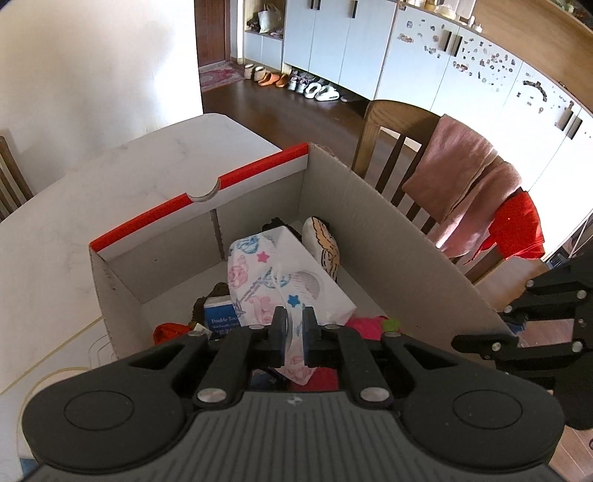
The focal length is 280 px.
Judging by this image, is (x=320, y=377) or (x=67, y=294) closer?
(x=320, y=377)

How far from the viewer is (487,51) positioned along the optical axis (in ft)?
3.071

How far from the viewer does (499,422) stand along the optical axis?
0.039 meters

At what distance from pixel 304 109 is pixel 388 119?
62.86 inches

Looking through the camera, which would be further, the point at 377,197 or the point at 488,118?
the point at 488,118

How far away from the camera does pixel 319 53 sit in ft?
5.869

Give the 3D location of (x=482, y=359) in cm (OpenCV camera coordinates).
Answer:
(14.3, 8.5, 16.2)

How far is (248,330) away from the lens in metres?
0.096

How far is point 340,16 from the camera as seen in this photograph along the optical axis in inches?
55.99

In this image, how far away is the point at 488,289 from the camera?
1124mm

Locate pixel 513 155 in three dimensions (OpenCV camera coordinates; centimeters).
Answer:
(128.1, -53.7, 117.6)

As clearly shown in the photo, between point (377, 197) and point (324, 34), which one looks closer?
point (377, 197)

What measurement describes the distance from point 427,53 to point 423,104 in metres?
0.353

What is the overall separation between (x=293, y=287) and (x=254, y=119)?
1.878m

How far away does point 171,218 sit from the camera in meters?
0.196

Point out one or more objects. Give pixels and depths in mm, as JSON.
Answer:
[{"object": "pink scarf", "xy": [467, 185], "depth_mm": 467}, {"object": "white tissue pack", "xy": [282, 274], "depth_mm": 192}, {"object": "wooden chair", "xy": [395, 154], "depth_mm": 604}, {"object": "cardboard box", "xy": [389, 219], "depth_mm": 207}, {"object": "white table", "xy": [111, 178], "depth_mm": 344}, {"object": "red cloth", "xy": [519, 226], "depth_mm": 383}]

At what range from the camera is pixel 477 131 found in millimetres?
1283

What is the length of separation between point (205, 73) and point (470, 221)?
8.960 ft
